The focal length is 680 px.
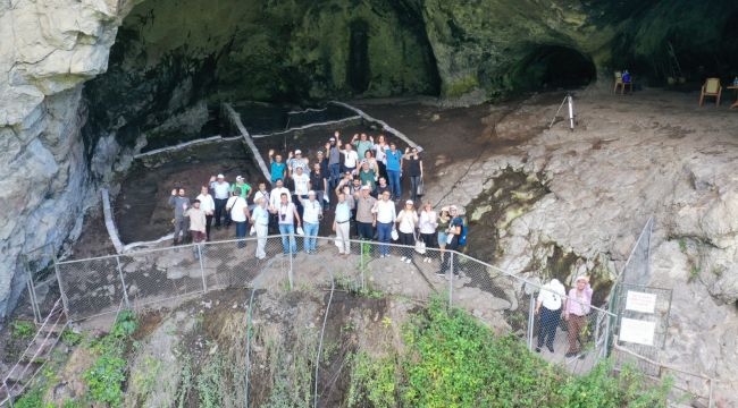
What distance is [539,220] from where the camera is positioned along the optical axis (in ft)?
44.5

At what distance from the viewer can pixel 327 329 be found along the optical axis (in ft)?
40.9

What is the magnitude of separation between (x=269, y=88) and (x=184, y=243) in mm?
10743

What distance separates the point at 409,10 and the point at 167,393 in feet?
48.5

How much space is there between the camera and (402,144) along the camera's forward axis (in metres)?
18.0

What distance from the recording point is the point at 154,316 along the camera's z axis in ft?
42.1

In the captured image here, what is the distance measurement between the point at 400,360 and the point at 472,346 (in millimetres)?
1308

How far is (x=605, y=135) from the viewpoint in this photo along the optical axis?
15.5m

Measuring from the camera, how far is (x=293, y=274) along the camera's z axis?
517 inches

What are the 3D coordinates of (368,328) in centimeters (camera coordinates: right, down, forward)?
(-1, 226, 1234)

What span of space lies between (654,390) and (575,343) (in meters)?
1.35

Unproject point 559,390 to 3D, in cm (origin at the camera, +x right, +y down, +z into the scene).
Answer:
(304, 299, 1085)

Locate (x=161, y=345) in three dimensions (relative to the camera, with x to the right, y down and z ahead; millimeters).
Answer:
(-3799, 2591, 12445)

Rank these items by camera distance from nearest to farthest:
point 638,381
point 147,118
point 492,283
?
1. point 638,381
2. point 492,283
3. point 147,118

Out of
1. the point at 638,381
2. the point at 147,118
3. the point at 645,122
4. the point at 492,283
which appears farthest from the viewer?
the point at 147,118

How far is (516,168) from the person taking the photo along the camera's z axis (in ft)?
50.4

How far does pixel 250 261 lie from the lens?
43.2 ft

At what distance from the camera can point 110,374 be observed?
39.8 feet

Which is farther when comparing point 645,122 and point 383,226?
point 645,122

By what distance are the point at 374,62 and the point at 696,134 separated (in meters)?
12.1

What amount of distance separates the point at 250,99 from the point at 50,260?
1147cm
